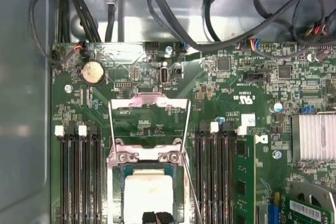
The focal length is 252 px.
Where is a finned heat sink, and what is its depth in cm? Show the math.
Location: (318, 137)
Endpoints: (321, 115), (321, 159)
Size in pixels = 159 - 115 = 44 px
Real size: about 4.1 cm
Distance from the camera = focal length * real size / size in pixels = 252 * 4.1 / 44 = 23.5 cm
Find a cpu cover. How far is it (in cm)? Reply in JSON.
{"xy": [148, 103], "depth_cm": 23.4}
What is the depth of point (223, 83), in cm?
23.5
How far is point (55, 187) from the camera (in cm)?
23.2
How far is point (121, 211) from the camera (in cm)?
22.8
